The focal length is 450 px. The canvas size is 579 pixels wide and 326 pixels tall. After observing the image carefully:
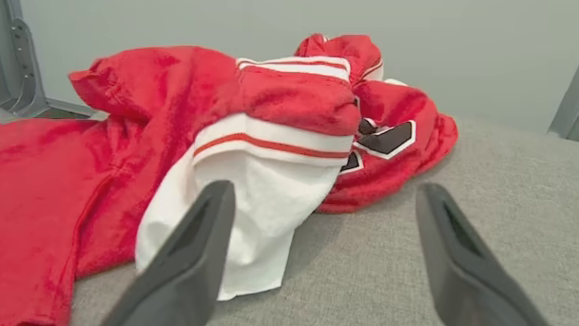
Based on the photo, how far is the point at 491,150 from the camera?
375 mm

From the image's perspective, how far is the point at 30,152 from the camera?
0.282 metres

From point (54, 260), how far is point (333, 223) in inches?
6.07

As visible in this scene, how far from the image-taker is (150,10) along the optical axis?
2.614 ft

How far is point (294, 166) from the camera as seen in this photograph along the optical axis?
0.221m

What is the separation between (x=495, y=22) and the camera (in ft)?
2.142

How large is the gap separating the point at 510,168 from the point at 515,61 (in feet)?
1.309

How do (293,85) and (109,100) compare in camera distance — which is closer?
(293,85)

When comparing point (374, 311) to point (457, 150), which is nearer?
point (374, 311)

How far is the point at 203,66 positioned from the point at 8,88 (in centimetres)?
71.8

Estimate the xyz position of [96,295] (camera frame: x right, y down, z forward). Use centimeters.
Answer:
(-9.7, 6.7, 23.1)

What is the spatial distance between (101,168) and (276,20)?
1.764ft

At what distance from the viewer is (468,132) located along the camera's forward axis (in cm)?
40.0

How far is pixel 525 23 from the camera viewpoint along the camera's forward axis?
0.643 m

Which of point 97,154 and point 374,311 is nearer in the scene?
point 374,311

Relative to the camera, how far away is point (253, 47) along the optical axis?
0.777m

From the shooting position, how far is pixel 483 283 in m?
0.075

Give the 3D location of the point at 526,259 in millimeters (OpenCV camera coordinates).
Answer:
(144, 58, 265)

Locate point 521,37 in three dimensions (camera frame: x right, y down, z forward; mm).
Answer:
(343, -186, 654)

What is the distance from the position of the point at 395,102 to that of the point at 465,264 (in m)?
0.234

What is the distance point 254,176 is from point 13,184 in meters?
0.153

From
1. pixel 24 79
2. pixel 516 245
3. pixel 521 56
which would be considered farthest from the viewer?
pixel 24 79

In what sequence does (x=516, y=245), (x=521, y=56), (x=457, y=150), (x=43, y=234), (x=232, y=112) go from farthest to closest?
(x=521, y=56)
(x=457, y=150)
(x=516, y=245)
(x=43, y=234)
(x=232, y=112)
